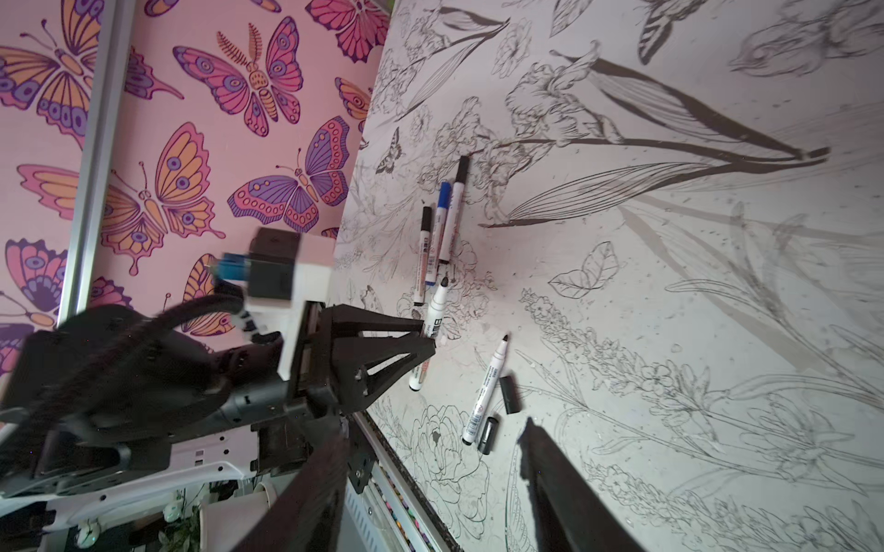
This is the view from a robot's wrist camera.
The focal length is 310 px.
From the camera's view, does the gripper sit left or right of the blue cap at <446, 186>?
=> Left
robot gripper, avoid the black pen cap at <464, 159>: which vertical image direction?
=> Down
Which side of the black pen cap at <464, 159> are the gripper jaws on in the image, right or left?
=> Left
